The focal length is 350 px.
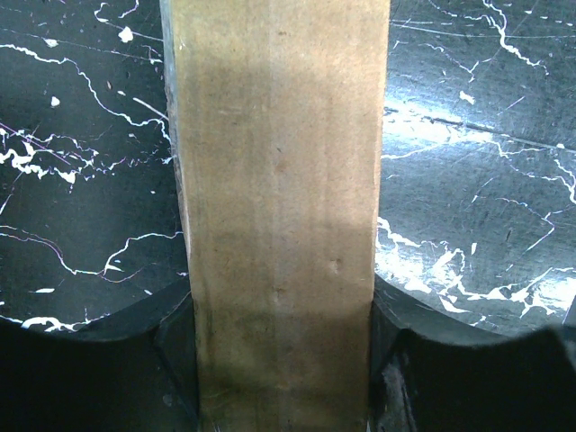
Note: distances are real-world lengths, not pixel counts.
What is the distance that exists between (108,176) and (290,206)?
0.132 m

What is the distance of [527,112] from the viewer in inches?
6.74

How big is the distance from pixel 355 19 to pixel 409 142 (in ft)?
0.350

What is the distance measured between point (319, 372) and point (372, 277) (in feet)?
0.103

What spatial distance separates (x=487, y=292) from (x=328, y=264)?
0.145m

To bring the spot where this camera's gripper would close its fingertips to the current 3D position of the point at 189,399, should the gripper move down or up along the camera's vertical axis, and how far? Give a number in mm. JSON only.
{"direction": "down", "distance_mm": 31}

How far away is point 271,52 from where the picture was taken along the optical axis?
0.262ft

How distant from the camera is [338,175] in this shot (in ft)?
0.284

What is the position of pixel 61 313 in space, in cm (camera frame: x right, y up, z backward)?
(-12.9, -5.4, -19.7)

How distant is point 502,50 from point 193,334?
0.601 ft

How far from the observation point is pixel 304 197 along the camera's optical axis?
0.288ft

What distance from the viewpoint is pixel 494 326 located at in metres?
0.197

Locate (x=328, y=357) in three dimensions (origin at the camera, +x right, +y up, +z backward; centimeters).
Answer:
(1.1, -3.9, -9.8)

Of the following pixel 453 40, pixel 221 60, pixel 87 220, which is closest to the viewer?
pixel 221 60

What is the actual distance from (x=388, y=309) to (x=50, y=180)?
0.179 m

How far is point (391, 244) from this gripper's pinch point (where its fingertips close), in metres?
0.068

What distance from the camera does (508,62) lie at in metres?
0.166

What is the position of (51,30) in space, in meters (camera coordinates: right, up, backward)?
(-0.112, 0.089, -0.164)

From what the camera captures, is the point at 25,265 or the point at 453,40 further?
the point at 25,265

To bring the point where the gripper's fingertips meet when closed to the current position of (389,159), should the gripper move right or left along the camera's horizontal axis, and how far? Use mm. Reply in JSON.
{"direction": "right", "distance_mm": 52}

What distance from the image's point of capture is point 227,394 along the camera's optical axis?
0.101 meters

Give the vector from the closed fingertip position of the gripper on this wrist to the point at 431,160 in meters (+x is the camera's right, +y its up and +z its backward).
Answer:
(0.074, 0.049, -0.028)

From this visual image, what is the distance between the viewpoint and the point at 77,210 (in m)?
0.184

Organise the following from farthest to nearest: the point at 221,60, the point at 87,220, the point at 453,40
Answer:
1. the point at 87,220
2. the point at 453,40
3. the point at 221,60

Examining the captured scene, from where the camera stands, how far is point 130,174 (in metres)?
0.179

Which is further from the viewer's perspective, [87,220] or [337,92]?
[87,220]

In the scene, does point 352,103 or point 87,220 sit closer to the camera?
point 352,103
